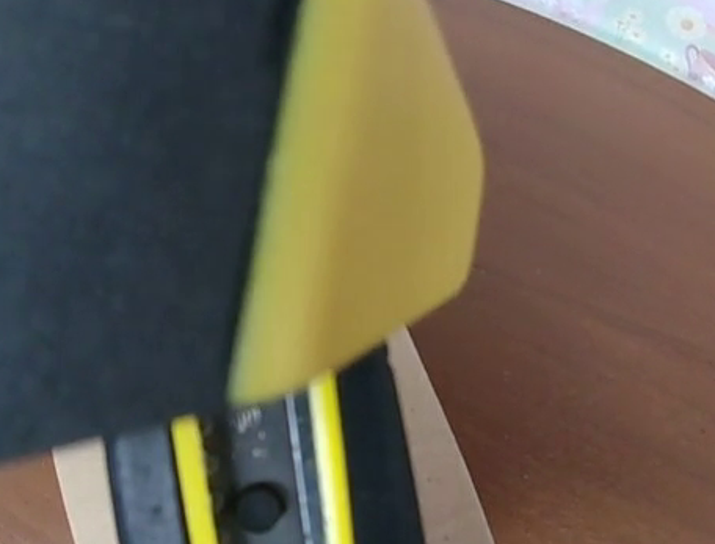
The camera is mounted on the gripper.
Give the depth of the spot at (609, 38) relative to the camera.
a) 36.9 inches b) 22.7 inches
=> b
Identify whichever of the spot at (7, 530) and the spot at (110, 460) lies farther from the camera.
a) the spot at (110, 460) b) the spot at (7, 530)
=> b
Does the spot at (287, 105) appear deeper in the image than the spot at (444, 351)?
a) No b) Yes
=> a
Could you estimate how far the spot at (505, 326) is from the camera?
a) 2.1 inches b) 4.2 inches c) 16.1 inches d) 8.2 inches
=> c
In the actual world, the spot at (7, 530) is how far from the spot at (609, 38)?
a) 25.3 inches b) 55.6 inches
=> a
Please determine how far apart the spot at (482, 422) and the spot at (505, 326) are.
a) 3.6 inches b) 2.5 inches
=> b
